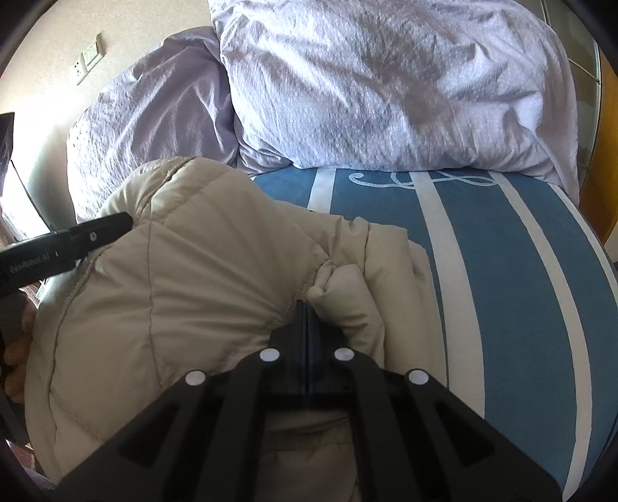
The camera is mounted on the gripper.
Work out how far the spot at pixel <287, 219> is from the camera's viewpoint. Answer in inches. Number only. 5.1
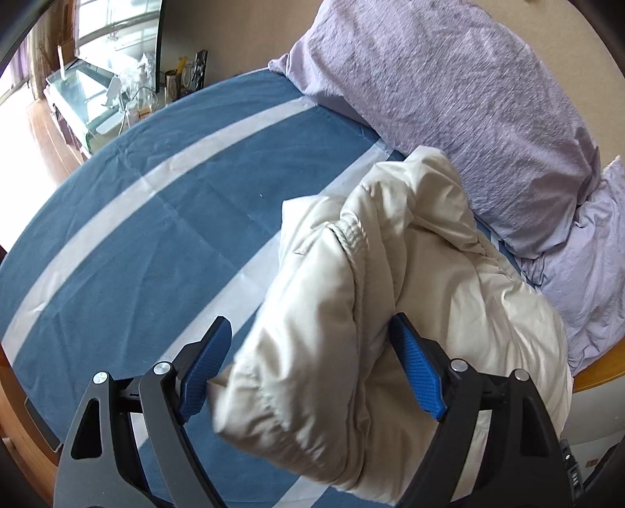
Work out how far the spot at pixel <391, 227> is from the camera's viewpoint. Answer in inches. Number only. 5.0
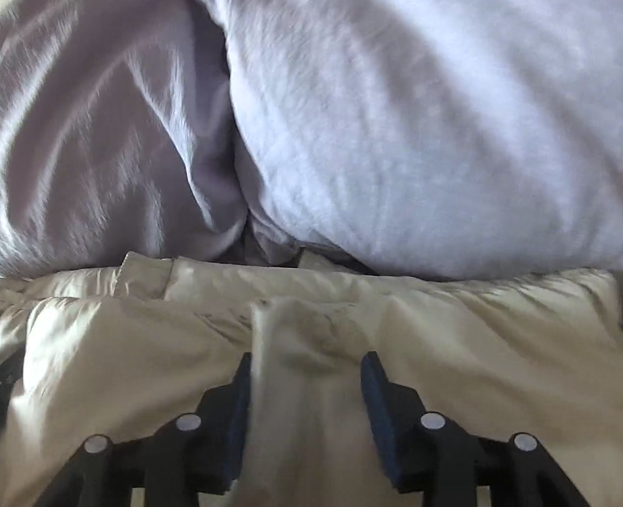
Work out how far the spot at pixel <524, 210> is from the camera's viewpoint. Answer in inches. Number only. 5.0
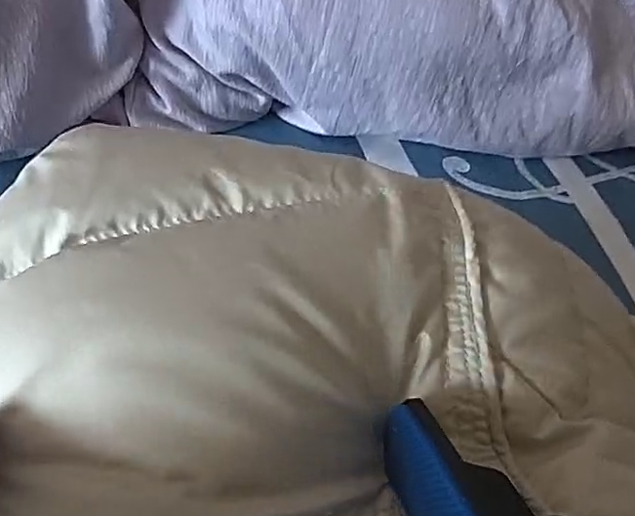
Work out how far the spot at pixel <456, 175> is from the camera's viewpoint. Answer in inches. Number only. 14.1
